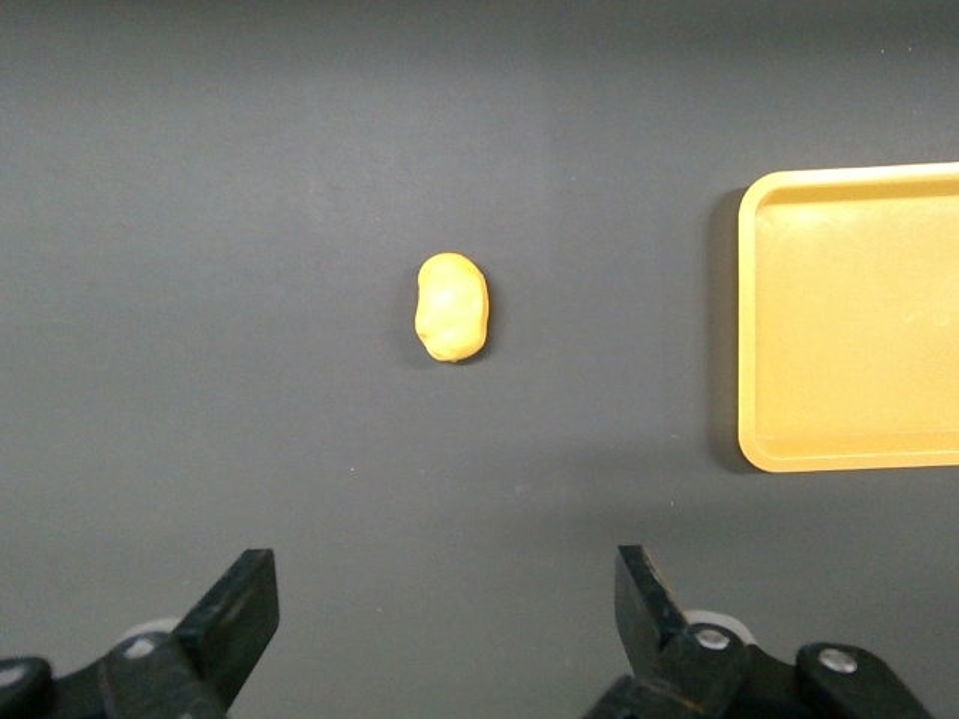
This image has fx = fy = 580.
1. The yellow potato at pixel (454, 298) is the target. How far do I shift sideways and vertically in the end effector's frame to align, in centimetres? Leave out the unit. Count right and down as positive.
-1.5, -9.0
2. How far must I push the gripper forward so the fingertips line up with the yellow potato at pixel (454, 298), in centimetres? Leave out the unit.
33.9
